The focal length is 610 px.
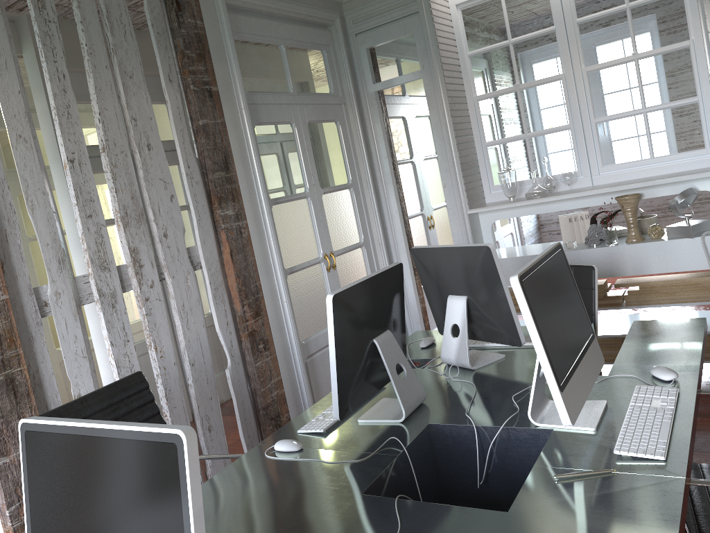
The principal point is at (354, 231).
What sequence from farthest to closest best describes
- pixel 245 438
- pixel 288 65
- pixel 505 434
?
pixel 288 65 > pixel 245 438 > pixel 505 434

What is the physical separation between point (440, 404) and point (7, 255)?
1.63m

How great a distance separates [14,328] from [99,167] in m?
2.37

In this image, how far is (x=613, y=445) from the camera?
1.60 metres

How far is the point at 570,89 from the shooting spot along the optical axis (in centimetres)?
395

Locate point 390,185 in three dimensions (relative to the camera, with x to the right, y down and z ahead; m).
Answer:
(0.25, -0.33, 4.37)

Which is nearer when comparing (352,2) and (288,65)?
(288,65)

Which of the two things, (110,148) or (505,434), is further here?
(110,148)

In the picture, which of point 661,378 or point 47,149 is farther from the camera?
point 47,149

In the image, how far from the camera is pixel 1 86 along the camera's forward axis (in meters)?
2.28

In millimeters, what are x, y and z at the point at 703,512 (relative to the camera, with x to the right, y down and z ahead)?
(965, 776, 1701)

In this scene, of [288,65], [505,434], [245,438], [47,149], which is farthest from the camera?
[47,149]

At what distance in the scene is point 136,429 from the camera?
1.01m

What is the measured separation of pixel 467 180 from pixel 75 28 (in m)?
2.86

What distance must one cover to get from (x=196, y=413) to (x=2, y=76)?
1.63 m

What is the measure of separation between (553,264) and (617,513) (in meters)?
0.75

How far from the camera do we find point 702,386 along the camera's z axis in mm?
3517

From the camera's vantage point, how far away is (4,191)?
2232 mm

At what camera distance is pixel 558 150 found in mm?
4079

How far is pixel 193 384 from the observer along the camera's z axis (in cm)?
285

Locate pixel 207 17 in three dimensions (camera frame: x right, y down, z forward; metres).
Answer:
(-0.76, -1.11, 3.17)

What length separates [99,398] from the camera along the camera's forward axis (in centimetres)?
208

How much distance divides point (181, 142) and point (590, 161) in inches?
101
